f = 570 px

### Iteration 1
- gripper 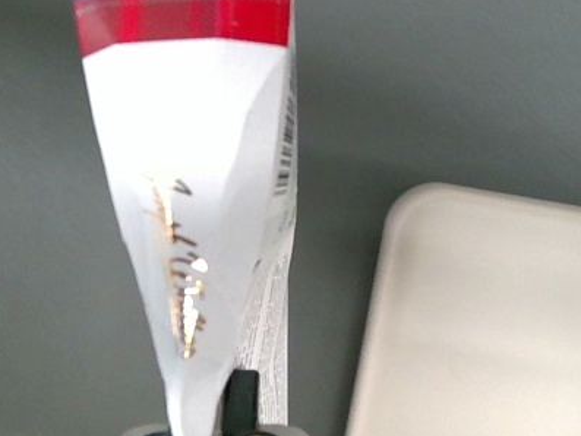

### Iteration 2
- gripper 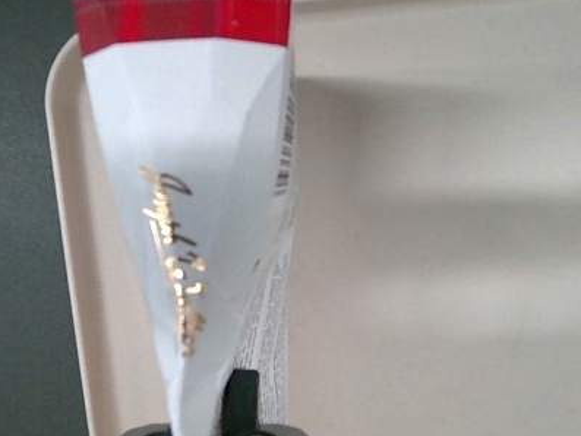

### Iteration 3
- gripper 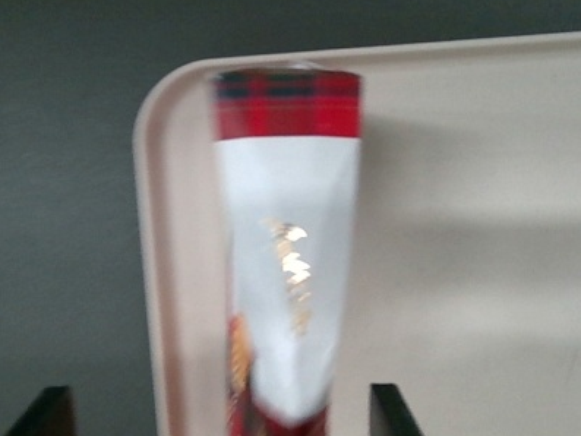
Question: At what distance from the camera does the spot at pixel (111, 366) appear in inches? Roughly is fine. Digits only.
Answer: 10

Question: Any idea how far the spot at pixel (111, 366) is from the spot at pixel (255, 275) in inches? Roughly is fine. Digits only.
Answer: 6

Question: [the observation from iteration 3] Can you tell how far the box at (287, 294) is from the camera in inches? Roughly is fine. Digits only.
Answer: 6

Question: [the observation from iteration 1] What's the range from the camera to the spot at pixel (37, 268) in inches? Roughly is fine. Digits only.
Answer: 15

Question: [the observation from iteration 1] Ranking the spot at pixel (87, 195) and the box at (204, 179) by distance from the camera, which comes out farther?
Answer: spot at pixel (87, 195)

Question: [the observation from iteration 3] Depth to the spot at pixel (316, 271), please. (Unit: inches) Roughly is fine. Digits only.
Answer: 6

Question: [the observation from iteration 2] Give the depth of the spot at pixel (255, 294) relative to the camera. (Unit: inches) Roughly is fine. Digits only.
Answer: 4

